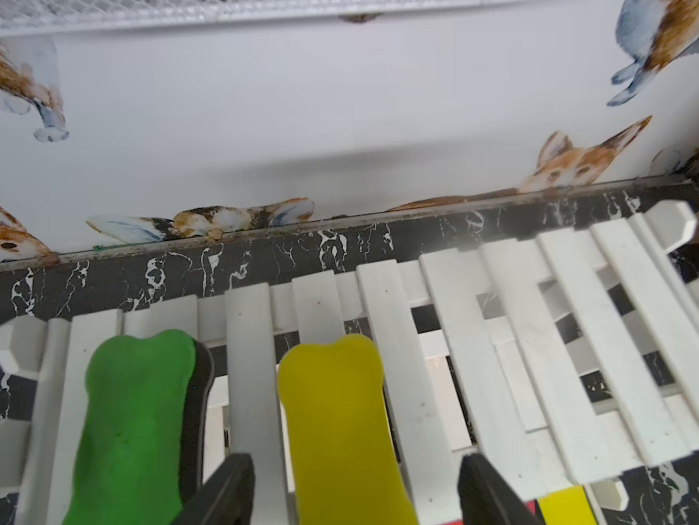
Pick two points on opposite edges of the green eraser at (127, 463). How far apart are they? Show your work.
Physical size ≈ 3.3 cm
Edges: (76, 454), (178, 472)
Apparent size = sqrt((178 - 76)^2 + (472 - 454)^2) = 104 px
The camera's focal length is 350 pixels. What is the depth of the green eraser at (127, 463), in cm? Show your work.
Distance from the camera = focal length * physical size / apparent size = 350 * 3.3 / 104 = 11.1 cm
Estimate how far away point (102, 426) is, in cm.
11.5
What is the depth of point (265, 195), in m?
0.467
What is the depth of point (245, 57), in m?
0.313
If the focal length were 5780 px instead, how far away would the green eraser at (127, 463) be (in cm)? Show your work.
Distance from the camera = focal length * physical size / apparent size = 5780 * 3.3 / 104 = 183.4 cm
